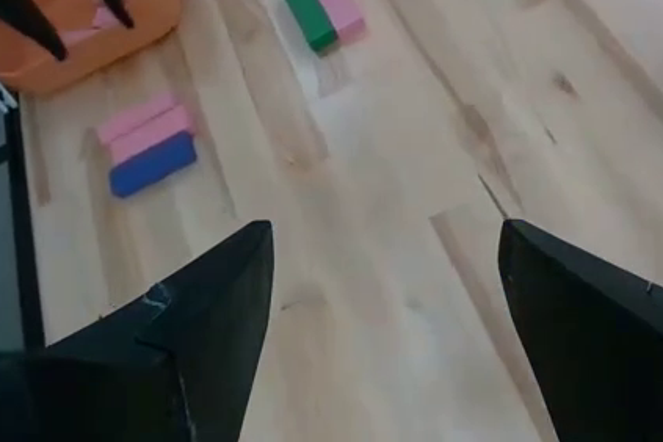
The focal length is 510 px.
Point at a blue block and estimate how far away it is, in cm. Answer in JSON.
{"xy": [170, 155], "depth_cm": 42.2}
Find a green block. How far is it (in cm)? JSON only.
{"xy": [318, 32], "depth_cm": 41.8}
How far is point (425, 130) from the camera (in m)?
0.38
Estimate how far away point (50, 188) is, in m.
0.46
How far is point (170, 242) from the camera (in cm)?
40.5
